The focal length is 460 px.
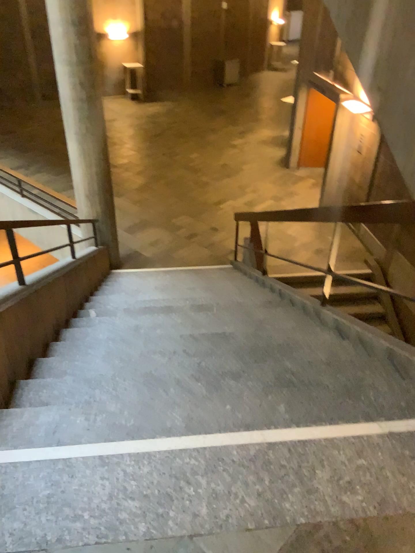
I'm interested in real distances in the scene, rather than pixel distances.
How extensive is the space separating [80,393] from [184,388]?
0.48 m

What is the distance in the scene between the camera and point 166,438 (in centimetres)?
165

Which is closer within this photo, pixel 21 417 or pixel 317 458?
pixel 317 458

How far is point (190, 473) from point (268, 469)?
10.3 inches

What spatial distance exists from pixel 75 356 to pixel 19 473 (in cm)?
124

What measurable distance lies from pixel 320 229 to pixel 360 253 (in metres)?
0.54

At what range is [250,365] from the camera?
2.49 m

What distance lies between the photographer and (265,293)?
437cm

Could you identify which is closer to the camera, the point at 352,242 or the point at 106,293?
the point at 352,242

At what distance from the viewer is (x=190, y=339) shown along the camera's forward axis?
3062mm

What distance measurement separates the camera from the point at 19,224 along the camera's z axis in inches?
106

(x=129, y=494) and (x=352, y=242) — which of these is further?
(x=352, y=242)

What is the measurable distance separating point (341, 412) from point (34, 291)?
1.83 m

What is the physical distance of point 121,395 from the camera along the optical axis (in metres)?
2.09

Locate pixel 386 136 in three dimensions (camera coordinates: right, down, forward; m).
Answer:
(1.14, -0.85, 2.90)

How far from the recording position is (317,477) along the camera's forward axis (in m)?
1.50

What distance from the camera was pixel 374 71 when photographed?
281cm

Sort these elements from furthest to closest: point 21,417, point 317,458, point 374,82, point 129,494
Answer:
point 374,82, point 21,417, point 317,458, point 129,494

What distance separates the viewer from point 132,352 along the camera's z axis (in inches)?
110

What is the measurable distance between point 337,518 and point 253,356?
129 cm

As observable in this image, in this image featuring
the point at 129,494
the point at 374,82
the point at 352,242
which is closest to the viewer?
the point at 129,494

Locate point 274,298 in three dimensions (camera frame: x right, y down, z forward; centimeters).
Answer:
(62, 25, 422)

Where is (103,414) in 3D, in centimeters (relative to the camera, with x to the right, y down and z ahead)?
(-43, 60, 190)
